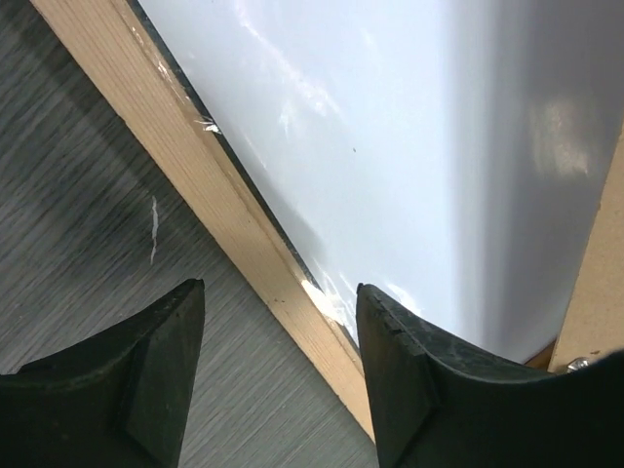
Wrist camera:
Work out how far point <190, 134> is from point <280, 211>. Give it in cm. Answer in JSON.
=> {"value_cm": 5.3}
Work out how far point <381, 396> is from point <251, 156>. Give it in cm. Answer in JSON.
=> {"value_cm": 9.0}
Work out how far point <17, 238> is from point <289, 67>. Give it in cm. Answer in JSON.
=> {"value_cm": 10.3}
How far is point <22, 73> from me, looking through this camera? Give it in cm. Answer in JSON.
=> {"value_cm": 10.9}
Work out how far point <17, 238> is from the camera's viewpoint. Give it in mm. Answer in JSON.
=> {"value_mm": 125}
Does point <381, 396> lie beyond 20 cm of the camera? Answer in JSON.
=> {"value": false}
